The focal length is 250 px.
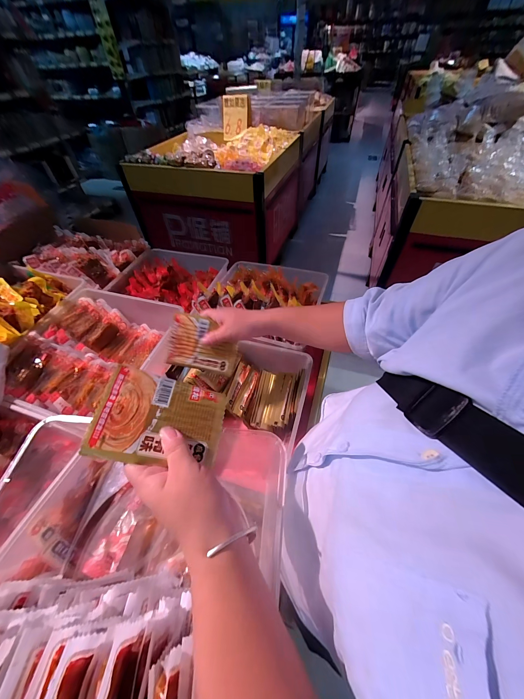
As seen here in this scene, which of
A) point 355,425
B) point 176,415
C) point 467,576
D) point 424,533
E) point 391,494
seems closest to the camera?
point 467,576

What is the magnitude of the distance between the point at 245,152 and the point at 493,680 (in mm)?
2514

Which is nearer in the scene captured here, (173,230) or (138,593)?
(138,593)

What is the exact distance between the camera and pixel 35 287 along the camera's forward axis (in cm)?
55.0

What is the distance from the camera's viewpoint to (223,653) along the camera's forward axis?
0.153m

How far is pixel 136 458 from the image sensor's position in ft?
0.701

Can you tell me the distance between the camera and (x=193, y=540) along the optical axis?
6.95 inches

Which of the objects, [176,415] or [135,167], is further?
[135,167]

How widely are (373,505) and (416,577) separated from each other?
0.042 m

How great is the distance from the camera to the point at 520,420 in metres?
0.136

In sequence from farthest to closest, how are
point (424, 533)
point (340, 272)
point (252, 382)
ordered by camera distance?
point (340, 272)
point (252, 382)
point (424, 533)

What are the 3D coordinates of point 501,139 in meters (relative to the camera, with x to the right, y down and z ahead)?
(1.408, -1.229, 1.457)

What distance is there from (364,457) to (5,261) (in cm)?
98.8

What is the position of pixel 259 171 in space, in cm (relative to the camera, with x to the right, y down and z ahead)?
(-1.4, -105.5, 147.6)

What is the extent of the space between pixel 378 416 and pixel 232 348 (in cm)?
26.7

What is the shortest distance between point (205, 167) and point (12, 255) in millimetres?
1226

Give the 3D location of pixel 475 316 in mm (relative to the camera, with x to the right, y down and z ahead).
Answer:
(145, -22, 169)

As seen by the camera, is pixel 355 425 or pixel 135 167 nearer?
pixel 355 425

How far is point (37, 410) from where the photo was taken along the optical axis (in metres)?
0.412

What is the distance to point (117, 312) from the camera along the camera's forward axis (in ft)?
1.980

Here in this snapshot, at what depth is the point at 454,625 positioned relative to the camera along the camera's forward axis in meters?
0.117

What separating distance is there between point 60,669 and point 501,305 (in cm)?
38.0

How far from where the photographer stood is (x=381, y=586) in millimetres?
144
